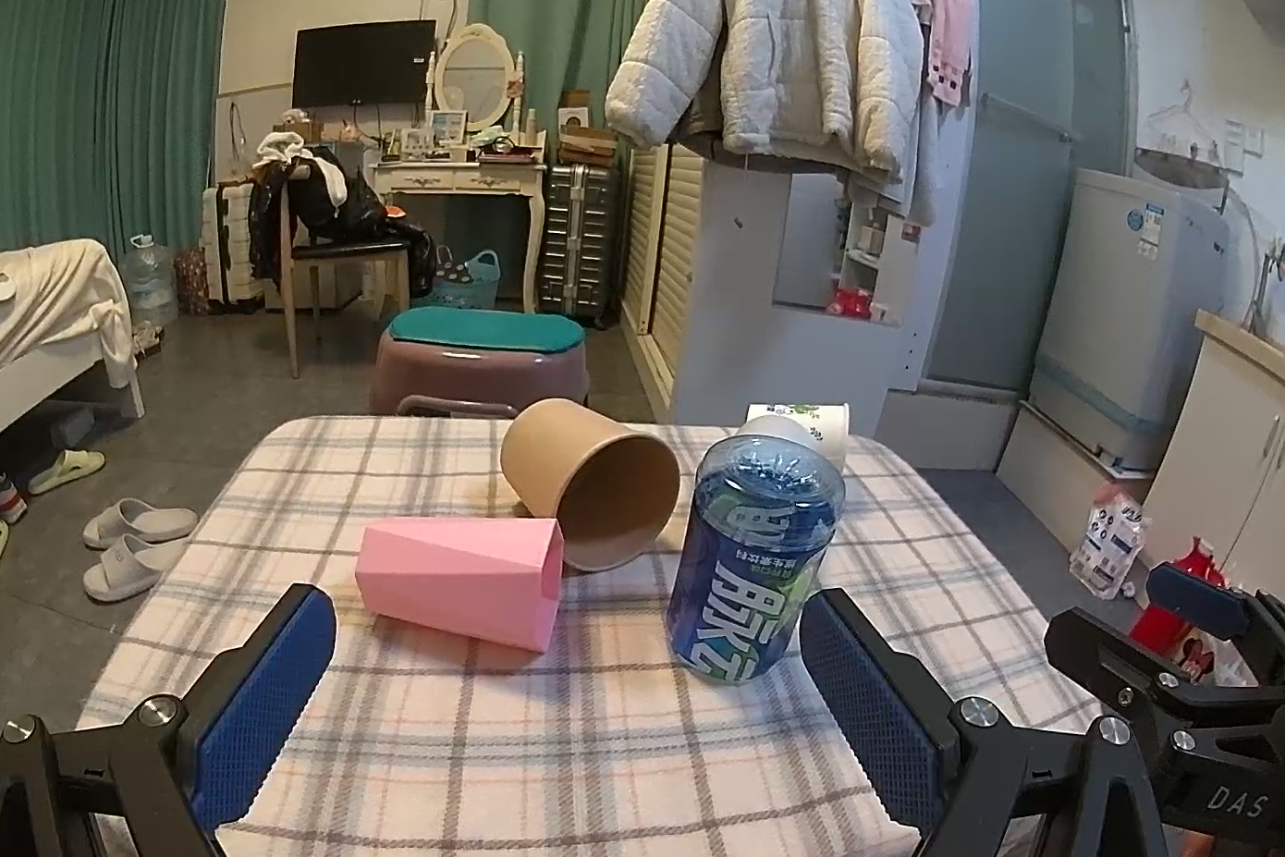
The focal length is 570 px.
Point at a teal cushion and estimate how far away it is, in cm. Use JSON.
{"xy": [430, 324], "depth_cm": 88.9}
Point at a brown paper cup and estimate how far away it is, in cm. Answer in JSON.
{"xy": [610, 470], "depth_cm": 38.3}
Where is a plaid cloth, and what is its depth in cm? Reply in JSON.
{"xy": [456, 791], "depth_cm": 19.8}
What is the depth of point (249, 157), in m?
2.464
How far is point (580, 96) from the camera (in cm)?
231.9
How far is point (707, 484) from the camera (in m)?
0.244
